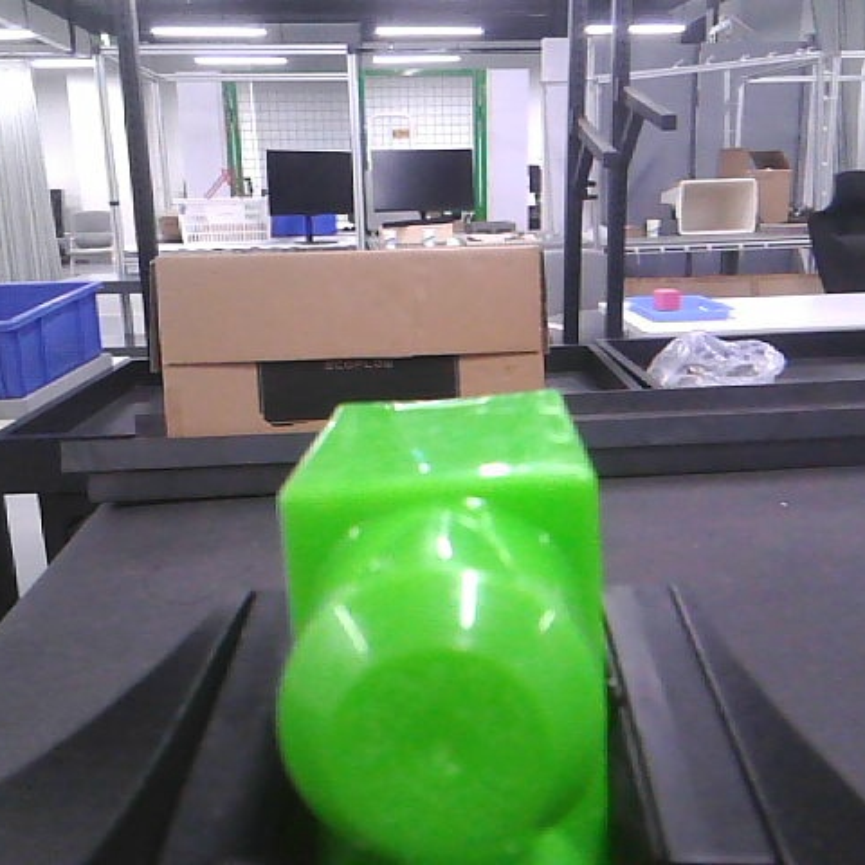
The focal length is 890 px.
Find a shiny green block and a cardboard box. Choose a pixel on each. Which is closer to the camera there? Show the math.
Shiny green block: pixel (440, 541), depth ≈ 8.4 cm
Cardboard box: pixel (352, 334), depth ≈ 104.3 cm
Depths: 8.4 < 104.3
Closer: shiny green block
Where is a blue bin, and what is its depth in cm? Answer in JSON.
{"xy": [0, 334], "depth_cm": 151.3}
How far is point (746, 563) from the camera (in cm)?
85.7
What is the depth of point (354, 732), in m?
0.076
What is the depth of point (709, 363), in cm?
181.3
